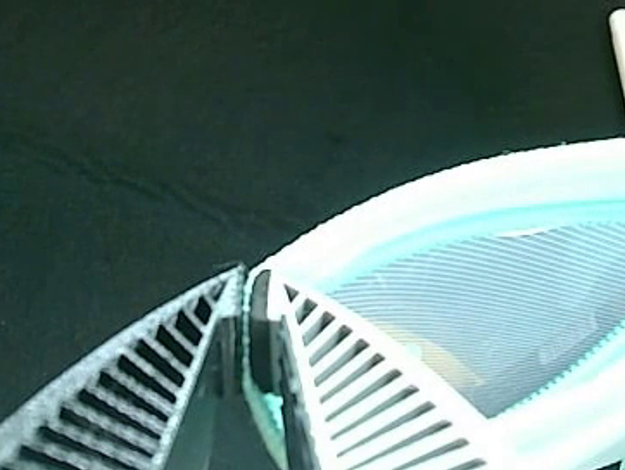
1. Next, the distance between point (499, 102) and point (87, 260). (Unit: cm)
23.5 centimeters
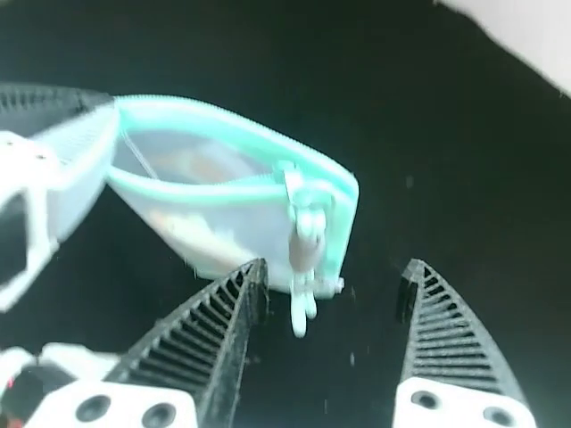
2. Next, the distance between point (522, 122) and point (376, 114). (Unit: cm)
15.7 centimeters
